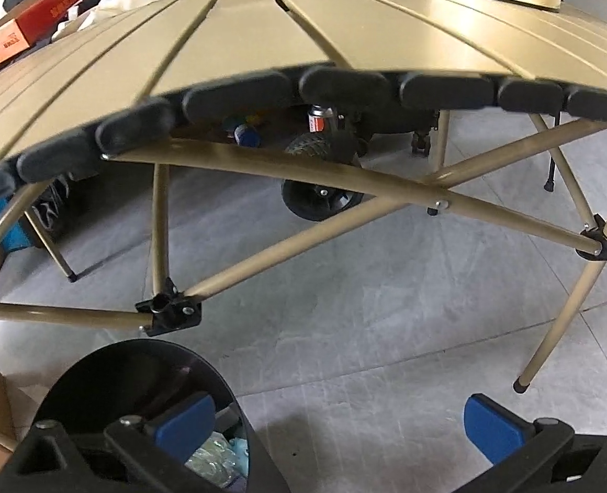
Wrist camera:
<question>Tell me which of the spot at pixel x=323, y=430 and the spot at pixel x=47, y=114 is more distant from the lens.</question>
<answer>the spot at pixel x=323, y=430</answer>
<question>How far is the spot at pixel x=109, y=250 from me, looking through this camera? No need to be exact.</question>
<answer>~84 cm</answer>
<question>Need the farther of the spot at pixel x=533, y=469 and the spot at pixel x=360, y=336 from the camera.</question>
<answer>the spot at pixel x=360, y=336</answer>
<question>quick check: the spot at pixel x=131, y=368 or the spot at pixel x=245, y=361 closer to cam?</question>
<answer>the spot at pixel x=131, y=368</answer>
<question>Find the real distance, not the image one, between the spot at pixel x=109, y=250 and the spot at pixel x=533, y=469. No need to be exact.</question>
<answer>~93 cm</answer>
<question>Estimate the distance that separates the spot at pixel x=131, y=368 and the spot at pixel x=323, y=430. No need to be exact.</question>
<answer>~30 cm</answer>
